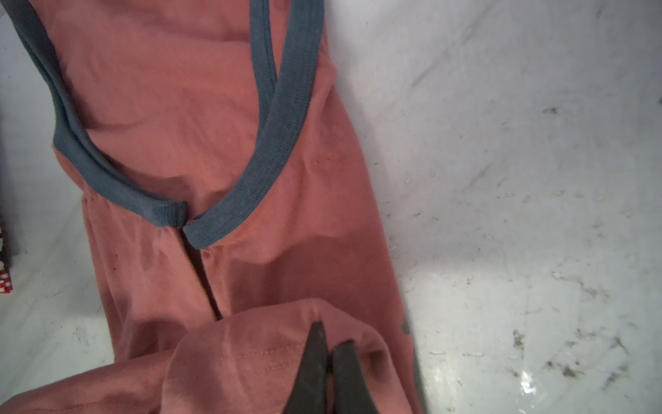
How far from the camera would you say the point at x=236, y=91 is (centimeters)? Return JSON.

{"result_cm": 14.0}

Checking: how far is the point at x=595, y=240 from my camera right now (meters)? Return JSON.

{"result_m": 0.098}

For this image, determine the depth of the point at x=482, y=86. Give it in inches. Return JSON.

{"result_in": 4.2}

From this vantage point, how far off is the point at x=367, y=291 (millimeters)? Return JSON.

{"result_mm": 123}

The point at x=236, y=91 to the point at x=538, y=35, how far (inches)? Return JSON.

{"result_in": 6.0}

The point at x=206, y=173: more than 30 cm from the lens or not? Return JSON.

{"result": false}

